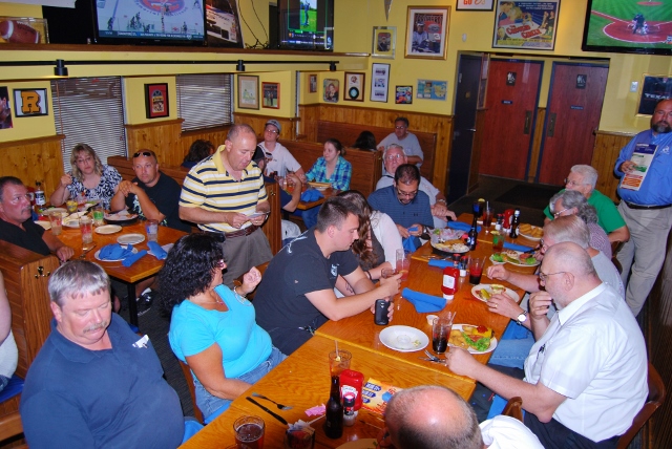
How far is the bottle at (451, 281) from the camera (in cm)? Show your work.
Edges: (451, 266), (448, 299)
Actual span ≈ 19.0 cm
Apparent span = √((451 - 448)² + (299 - 266)²) = 33 px
Focal length ≈ 500 px
Depth = focal length × actual span / apparent span = 500 × 19.0 / 33 = 287.9 cm
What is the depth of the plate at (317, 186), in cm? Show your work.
Edges: (307, 184), (330, 187)
Actual span ≈ 23.9 cm
Apparent span = √((330 - 307)² + (187 - 184)²) = 23 px
Depth = focal length × actual span / apparent span = 500 × 23.9 / 23 = 519.6 cm
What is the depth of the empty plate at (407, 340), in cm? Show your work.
Edges: (378, 335), (428, 342)
Actual span ≈ 23.4 cm
Apparent span = √((428 - 378)² + (342 - 335)²) = 50 px
Depth = focal length × actual span / apparent span = 500 × 23.4 / 50 = 234.0 cm
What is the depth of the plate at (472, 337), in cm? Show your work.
Edges: (450, 334), (497, 344)
Actual span ≈ 22.8 cm
Apparent span = √((497 - 450)² + (344 - 334)²) = 48 px
Depth = focal length × actual span / apparent span = 500 × 22.8 / 48 = 237.5 cm
